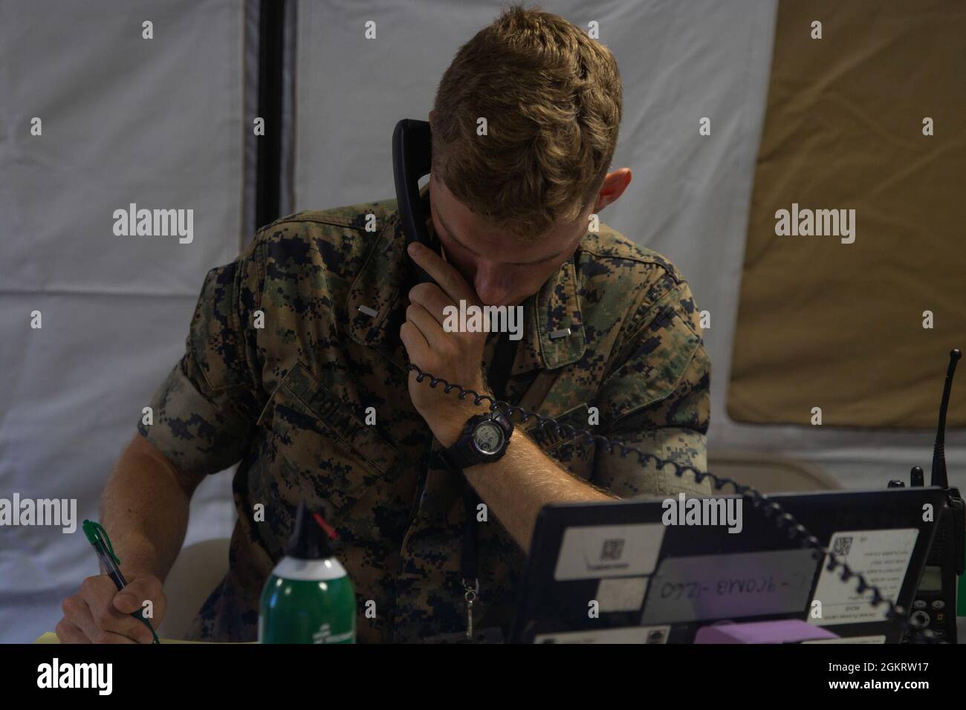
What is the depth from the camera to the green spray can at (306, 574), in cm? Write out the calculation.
Edges: (305, 504), (305, 643)
Actual size across the view ≈ 11.0 cm
Apparent size = 643 − 504 = 139 px
Focal length ≈ 910 px
Distance from the camera = focal length × actual size / apparent size = 910 × 11.0 / 139 = 72.0 cm
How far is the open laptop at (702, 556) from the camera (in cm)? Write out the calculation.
Edges: (524, 569), (924, 567)
Actual size across the view ≈ 32.0 cm
Apparent size = √((924 − 524)² + (569 − 567)²) = 400 px
Distance from the camera = focal length × actual size / apparent size = 910 × 32.0 / 400 = 72.8 cm
